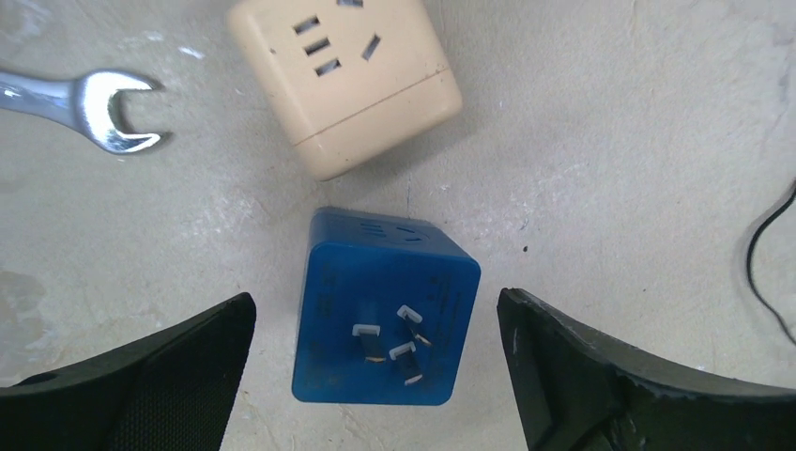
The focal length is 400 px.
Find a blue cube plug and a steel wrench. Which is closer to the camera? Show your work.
Blue cube plug: pixel (380, 310), depth: about 13.6 cm
Steel wrench: pixel (84, 103), depth: about 15.8 cm
Comparison: 13.6 < 15.8
Closer to the camera: blue cube plug
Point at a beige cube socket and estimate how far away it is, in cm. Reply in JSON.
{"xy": [347, 80], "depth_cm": 12.0}
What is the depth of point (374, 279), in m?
0.132
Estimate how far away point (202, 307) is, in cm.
18.9
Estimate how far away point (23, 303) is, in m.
0.177
